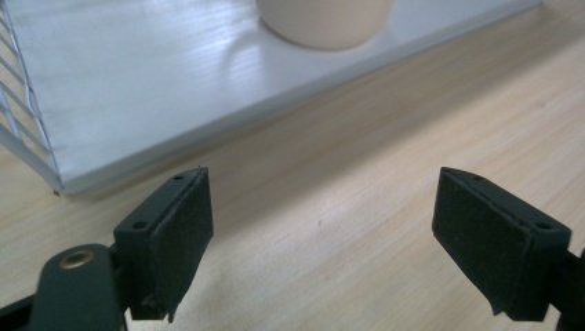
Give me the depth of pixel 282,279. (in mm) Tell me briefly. From the viewpoint of this photo, pixel 282,279 is 121 millimeters away.
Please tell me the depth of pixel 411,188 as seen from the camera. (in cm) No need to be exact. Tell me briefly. Pixel 411,188 sits 15 centimeters from the camera.
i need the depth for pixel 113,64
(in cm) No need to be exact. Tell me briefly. Looking through the camera, pixel 113,64 is about 16 centimeters away.
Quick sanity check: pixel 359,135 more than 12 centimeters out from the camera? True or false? True
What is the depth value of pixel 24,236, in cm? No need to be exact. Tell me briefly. From the viewpoint of this photo, pixel 24,236 is 12 centimeters away.
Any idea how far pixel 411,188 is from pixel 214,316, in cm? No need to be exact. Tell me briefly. Pixel 214,316 lies at a distance from pixel 411,188 of about 11 centimeters.
